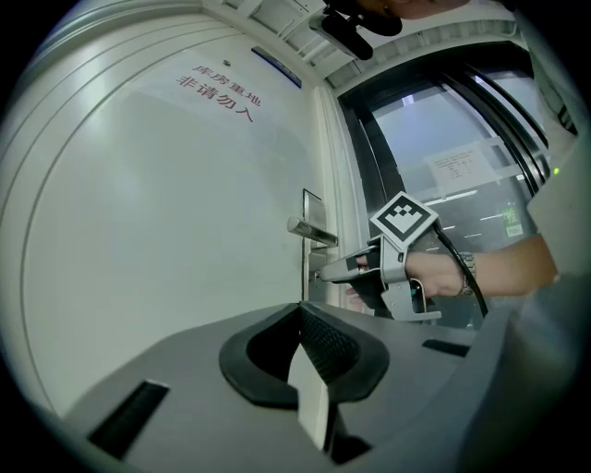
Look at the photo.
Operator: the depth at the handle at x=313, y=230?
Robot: 20.2 cm
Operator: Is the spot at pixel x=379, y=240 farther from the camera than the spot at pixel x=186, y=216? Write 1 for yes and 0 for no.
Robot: 1
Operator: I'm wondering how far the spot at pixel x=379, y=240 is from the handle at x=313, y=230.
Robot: 9.2 cm
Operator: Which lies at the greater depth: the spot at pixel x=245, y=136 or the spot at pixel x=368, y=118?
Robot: The spot at pixel x=368, y=118
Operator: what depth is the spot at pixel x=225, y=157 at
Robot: 18.8 cm
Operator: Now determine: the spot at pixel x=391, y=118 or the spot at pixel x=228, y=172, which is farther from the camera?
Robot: The spot at pixel x=391, y=118
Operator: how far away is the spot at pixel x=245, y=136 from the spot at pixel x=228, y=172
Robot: 9.3 cm
